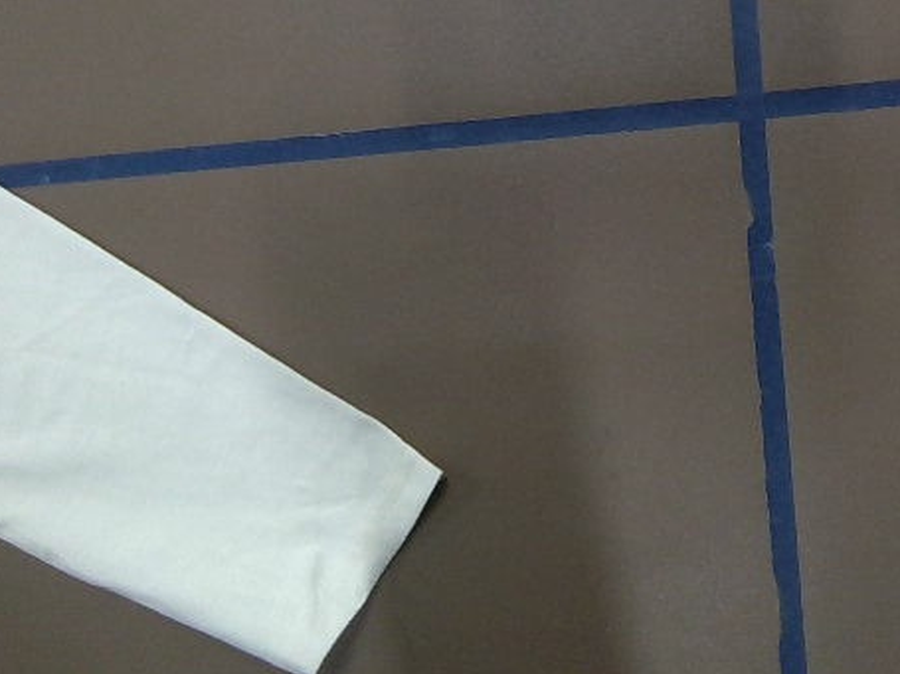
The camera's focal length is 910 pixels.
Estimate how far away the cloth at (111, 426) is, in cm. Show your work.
Physical size ≈ 12.4 cm
Edges: (34, 553), (187, 304)
Size in pixels = √((187 − 34)² + (553 − 304)²) = 292 px
Depth = focal length × physical size ÷ size in pixels = 910 × 12.4 ÷ 292 = 38.6 cm
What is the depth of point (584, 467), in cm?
35.6
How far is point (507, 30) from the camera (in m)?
0.36
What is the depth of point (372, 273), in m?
0.36
